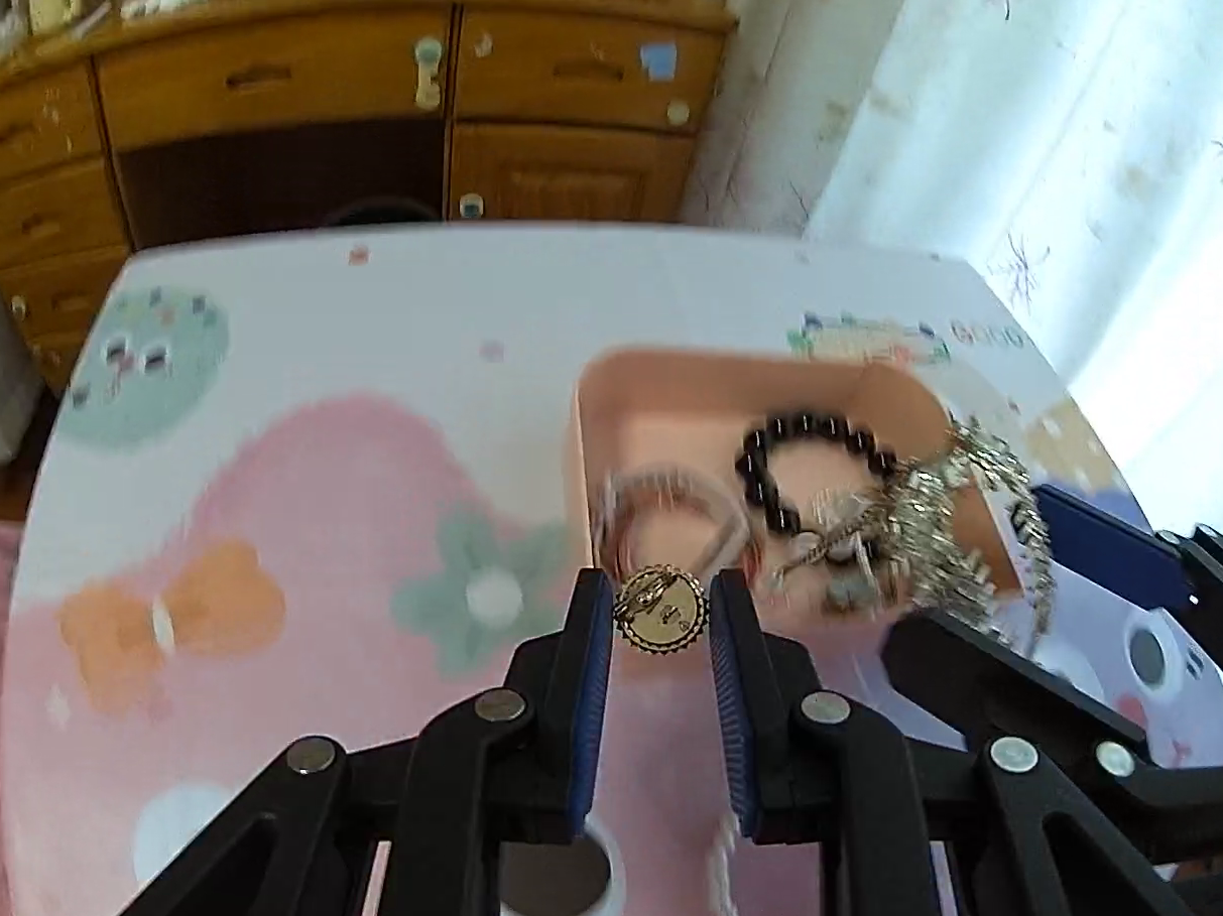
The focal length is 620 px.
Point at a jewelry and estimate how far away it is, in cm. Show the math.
Pixel: (662, 612)
Edge pixels: (630, 642), (694, 578)
Apparent span = √((694 - 630)² + (642 - 578)²) = 91 px
True span ≈ 2.0 cm
Depth = focal length × true span / apparent span = 620 × 2.0 / 91 = 13.6 cm
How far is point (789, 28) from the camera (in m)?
0.577
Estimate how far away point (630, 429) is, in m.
0.288
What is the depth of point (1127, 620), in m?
0.283
